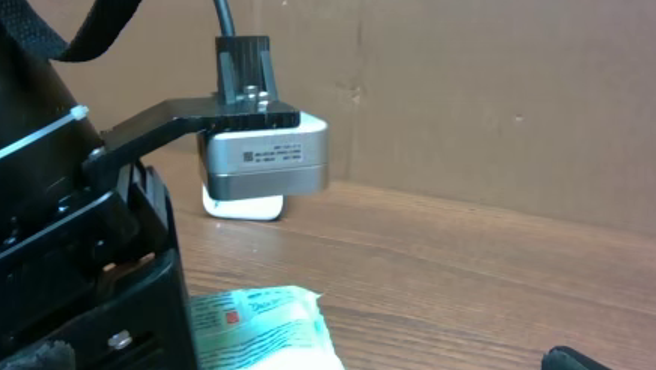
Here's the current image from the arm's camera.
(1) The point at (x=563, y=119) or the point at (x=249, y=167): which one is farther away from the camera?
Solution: The point at (x=563, y=119)
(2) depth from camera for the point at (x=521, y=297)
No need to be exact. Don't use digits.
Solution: Four hundred forty-four millimetres
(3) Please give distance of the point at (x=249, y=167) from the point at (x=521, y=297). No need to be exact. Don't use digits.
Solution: Three hundred sixty-three millimetres
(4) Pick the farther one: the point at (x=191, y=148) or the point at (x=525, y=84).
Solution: The point at (x=191, y=148)
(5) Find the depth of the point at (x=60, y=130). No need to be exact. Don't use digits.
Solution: One hundred forty-five millimetres
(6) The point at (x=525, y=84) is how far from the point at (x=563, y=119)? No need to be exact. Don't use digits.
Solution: Fifty-seven millimetres
